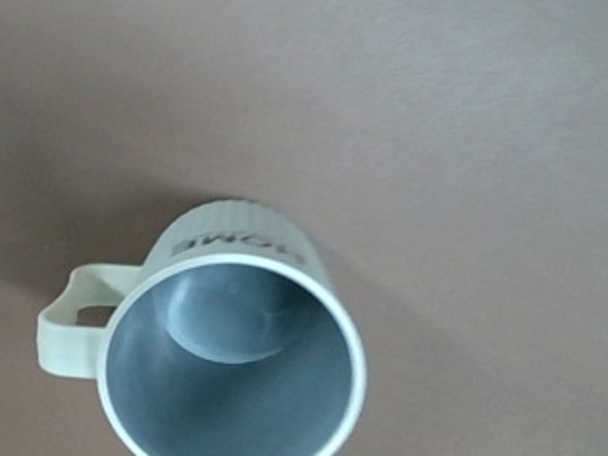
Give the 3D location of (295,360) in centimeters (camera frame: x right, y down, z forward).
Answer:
(-0.4, 5.1, 29.1)

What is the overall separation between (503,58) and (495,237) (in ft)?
0.225

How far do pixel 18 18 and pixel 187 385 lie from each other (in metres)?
0.156

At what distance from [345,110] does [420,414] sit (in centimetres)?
13.2

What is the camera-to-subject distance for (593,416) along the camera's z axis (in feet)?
1.076

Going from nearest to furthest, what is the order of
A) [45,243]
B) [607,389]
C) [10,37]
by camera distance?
[10,37], [45,243], [607,389]

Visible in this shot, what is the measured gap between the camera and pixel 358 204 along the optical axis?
29.8cm

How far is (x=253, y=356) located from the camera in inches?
12.10

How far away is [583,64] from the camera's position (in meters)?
0.291

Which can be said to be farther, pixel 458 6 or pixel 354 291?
pixel 354 291

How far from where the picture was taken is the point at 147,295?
278 mm

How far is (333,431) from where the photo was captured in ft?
0.738

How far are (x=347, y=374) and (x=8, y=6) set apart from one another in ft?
0.598

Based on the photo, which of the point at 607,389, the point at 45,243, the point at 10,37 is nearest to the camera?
the point at 10,37

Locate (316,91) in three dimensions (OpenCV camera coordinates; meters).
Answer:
(0.004, -0.052, 0.286)

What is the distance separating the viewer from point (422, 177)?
297mm

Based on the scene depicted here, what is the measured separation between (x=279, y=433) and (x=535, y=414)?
12.6 centimetres

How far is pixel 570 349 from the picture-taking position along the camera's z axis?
32.0 centimetres

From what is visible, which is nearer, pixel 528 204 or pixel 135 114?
pixel 135 114

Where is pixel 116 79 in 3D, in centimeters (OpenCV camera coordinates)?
(-7.2, -5.7, 27.9)

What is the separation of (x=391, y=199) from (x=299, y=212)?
36 mm

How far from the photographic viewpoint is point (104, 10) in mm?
272

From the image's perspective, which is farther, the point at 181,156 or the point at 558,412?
the point at 558,412
